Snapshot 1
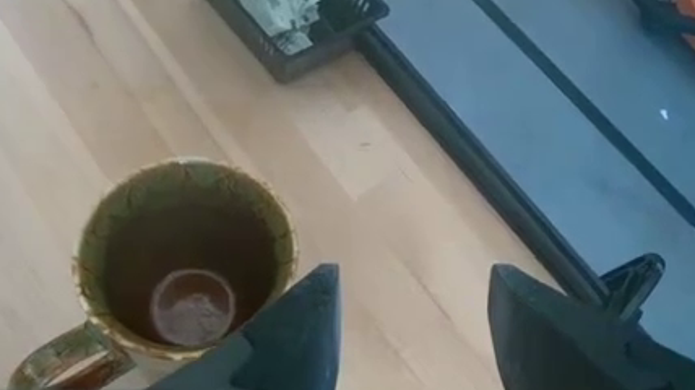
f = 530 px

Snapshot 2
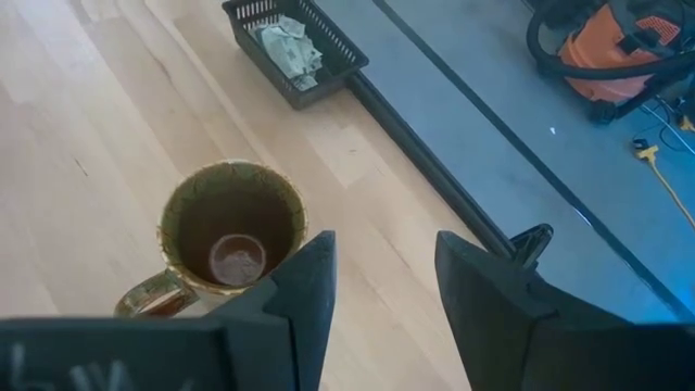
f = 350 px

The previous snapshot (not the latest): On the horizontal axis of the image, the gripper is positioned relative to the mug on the right.
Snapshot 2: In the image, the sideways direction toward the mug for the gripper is left.
